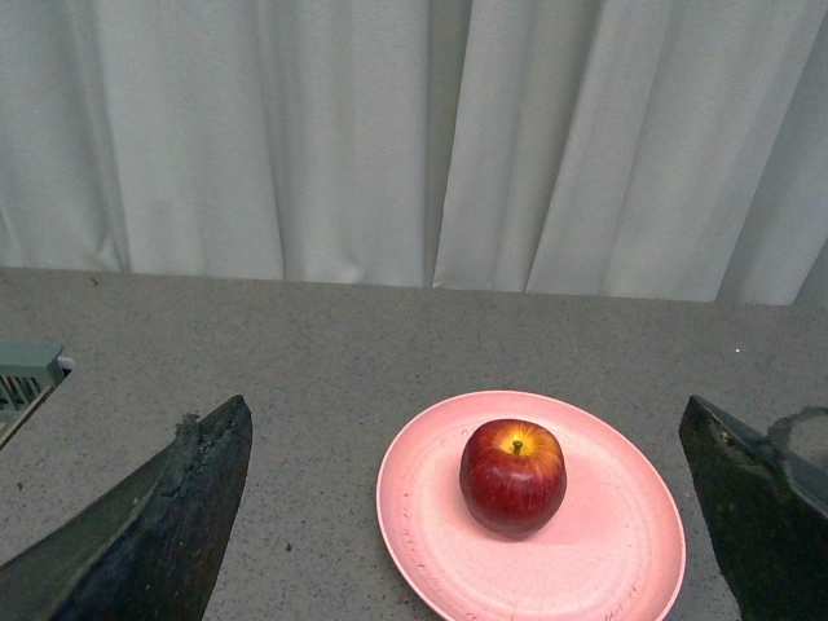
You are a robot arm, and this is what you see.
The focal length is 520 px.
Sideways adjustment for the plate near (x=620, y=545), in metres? The side-to-side move that centers the gripper on the plate near (x=620, y=545) is 0.144 metres to the right.
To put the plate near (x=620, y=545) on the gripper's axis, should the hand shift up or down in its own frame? For pointing at the plate near (x=620, y=545), the required vertical shift in the tool frame is down.
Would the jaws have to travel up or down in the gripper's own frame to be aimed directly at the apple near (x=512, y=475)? In the end effector's frame, the vertical direction toward the apple near (x=512, y=475) is down.
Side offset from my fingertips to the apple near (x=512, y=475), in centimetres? For the fingers to line up with the apple near (x=512, y=475), the hand should shift 5.7 centimetres to the right.
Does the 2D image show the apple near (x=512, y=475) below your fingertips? Yes.
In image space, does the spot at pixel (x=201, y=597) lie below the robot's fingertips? Yes.
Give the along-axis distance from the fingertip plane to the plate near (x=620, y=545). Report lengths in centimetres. Counting only the direction the gripper points, the plate near (x=620, y=545) is ahead of the jaw tips by 16.7 centimetres.
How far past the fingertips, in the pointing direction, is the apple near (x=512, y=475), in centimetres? Counting only the direction the gripper points, the apple near (x=512, y=475) is ahead of the jaw tips by 16.9 centimetres.
